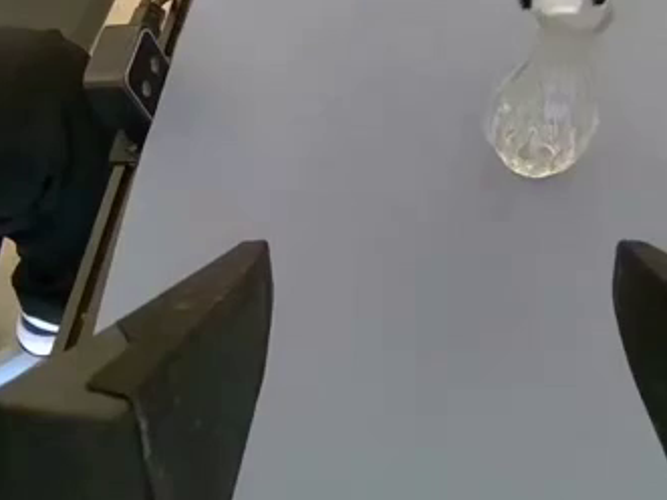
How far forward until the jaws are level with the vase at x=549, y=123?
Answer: 24.4 centimetres from the fingertips.
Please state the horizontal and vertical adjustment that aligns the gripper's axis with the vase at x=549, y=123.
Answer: The gripper should go 8.0 centimetres to the right and 5.0 centimetres down.
